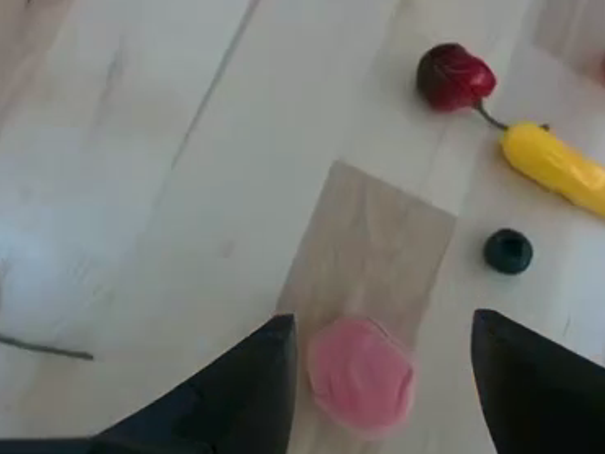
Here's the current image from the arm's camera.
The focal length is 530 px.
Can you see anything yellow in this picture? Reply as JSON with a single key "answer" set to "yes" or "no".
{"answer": "yes"}
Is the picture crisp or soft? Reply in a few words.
Soft and slightly blurry
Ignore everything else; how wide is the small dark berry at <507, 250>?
16 mm or so.
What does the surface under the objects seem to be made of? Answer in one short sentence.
It seems to be made of pale wood.
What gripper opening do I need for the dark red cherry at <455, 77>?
That'd be about 24 mm.
